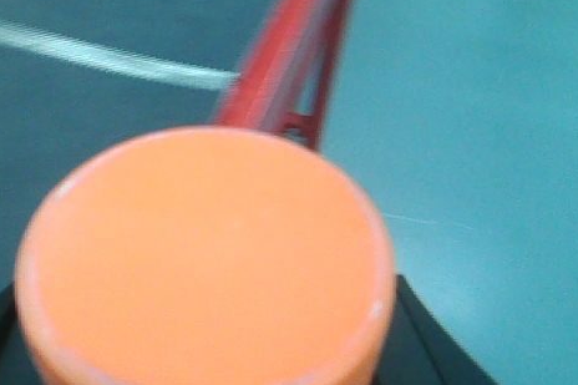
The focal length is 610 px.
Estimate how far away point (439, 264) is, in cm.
132.8
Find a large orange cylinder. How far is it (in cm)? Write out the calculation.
Pixel: (204, 268)
Edges: (15, 296), (394, 296)
Apparent size = 394 - 15 = 379 px
Real size ≈ 4.8 cm
Depth = focal length · real size / apparent size = 610 · 4.8 / 379 = 7.7 cm
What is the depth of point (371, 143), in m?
1.547
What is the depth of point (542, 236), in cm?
137.1
